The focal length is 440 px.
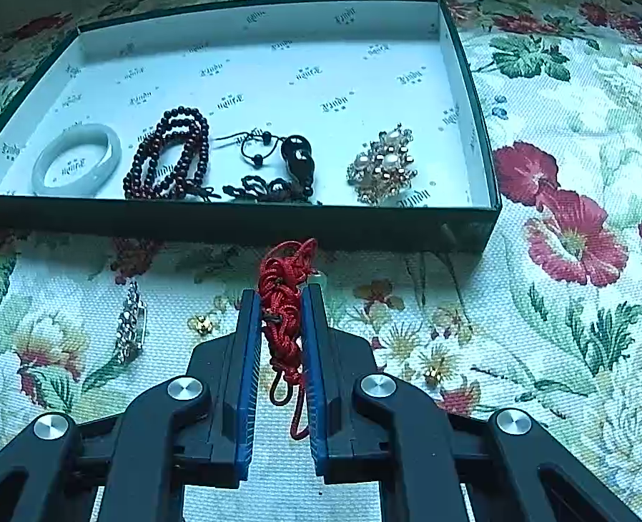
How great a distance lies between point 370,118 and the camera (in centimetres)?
25.9

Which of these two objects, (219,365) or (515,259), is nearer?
(219,365)

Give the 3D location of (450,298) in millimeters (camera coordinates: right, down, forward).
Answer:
(59, 18, 195)

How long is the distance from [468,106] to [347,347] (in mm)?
186

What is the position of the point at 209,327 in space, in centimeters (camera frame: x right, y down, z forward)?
(-5.0, 3.2, 19.5)

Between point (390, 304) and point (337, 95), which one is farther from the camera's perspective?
point (337, 95)

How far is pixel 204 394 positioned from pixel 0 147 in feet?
0.990

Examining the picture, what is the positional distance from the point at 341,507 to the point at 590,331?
0.437 ft

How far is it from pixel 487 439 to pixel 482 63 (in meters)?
0.294

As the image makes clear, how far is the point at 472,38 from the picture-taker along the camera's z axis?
0.306m

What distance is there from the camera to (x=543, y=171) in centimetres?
22.9

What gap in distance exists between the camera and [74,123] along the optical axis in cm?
28.8

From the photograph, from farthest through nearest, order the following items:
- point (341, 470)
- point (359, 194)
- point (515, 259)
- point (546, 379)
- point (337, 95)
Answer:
point (337, 95) → point (359, 194) → point (515, 259) → point (546, 379) → point (341, 470)

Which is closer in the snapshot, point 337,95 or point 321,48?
point 337,95

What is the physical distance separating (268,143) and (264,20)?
135 mm

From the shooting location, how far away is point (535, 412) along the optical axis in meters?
0.162

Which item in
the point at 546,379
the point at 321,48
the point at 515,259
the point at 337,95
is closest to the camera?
the point at 546,379

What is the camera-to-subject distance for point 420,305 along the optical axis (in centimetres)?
19.5

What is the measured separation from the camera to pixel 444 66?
28.3cm

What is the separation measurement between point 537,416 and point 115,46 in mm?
419

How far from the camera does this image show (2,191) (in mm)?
255

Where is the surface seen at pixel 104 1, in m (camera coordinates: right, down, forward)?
(-0.299, -0.352, 0.472)

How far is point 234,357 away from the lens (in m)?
0.091
